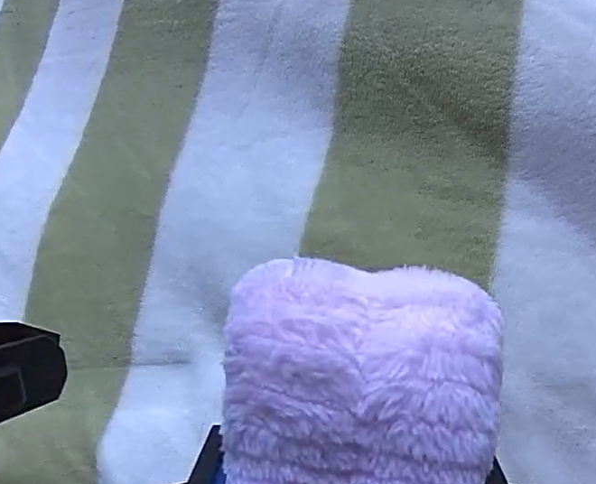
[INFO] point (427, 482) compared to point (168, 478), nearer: point (427, 482)
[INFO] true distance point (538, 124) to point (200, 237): 13.7 cm
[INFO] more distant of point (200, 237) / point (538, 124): point (200, 237)
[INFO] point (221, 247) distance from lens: 22.0 cm
